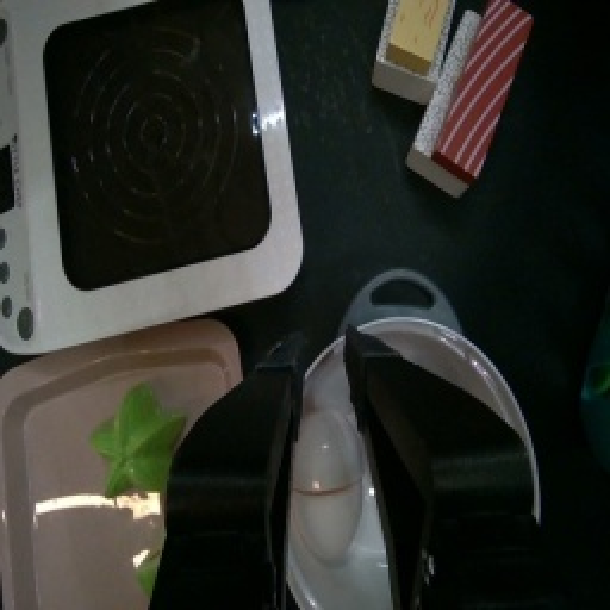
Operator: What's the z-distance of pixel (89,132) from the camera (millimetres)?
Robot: About 203 mm.
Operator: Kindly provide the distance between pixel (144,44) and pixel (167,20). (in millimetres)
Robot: Somewhere around 17 mm.
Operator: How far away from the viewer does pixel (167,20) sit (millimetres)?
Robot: 208 mm, roughly.
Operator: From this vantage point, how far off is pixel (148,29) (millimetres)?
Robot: The camera is 207 mm from pixel (148,29).
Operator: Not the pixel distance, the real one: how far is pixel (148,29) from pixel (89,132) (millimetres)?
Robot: Looks like 54 mm.
